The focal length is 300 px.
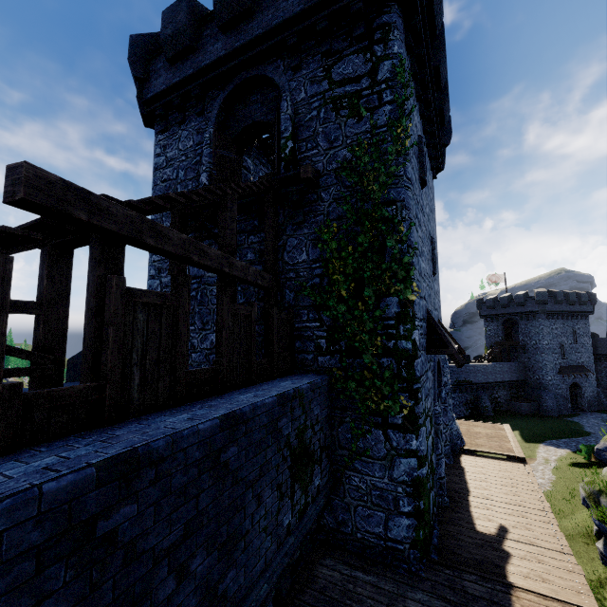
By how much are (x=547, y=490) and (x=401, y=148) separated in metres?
25.4

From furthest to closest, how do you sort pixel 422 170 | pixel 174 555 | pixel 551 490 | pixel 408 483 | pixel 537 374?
pixel 537 374
pixel 551 490
pixel 422 170
pixel 408 483
pixel 174 555

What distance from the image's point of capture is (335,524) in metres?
7.45

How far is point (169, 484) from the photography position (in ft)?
9.86

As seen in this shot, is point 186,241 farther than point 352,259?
No

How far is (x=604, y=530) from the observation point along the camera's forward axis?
42.9 ft

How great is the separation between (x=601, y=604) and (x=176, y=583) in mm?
18024

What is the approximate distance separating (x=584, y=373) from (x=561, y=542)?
163 ft

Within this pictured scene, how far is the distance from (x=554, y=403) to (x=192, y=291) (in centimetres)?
5072

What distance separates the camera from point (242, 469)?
4.13 metres

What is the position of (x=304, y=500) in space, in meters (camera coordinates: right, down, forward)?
(0.03, 3.87, 5.97)

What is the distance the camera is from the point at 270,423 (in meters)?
4.89

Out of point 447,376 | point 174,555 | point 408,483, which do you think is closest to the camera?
point 174,555

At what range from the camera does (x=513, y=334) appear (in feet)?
170

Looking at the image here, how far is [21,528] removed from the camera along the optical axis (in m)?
1.93

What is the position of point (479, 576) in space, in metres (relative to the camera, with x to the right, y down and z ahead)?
(3.63, 5.62, 6.26)

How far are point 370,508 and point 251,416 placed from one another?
187 inches

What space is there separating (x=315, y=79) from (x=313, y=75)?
0.16 m

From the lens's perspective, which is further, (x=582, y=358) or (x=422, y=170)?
(x=582, y=358)

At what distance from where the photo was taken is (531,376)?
44344 mm

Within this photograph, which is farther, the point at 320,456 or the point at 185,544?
the point at 320,456

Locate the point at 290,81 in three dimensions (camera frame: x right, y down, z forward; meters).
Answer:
(-0.40, -6.87, 9.38)

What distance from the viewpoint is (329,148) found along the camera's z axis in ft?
27.9
